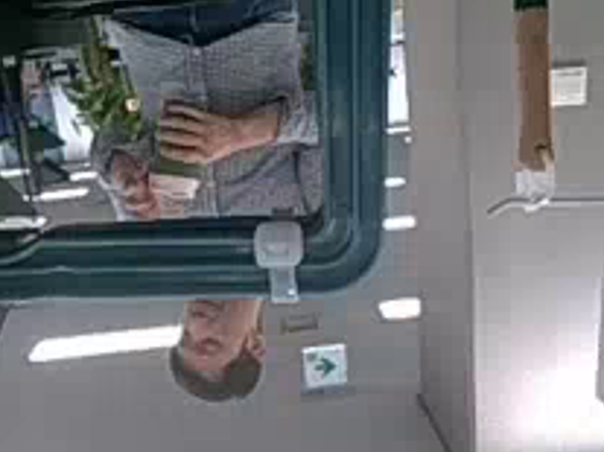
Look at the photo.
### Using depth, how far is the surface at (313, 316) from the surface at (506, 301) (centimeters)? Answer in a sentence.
Between the surface at (313, 316) and the surface at (506, 301), the distance is 150.3 centimeters.

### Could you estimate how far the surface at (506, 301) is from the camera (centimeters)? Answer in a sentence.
Looking through the camera, the surface at (506, 301) is about 220.1 centimeters away.

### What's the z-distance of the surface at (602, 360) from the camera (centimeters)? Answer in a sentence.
The surface at (602, 360) appears at a camera distance of 52.8 centimeters.

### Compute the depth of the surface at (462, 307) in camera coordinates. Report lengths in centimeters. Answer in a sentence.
From the viewpoint of this photo, the surface at (462, 307) is 231.4 centimeters away.

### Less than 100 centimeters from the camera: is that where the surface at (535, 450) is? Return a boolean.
False

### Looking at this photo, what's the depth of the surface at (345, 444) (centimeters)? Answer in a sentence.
The distance from the camera to the surface at (345, 444) is 274.0 centimeters.

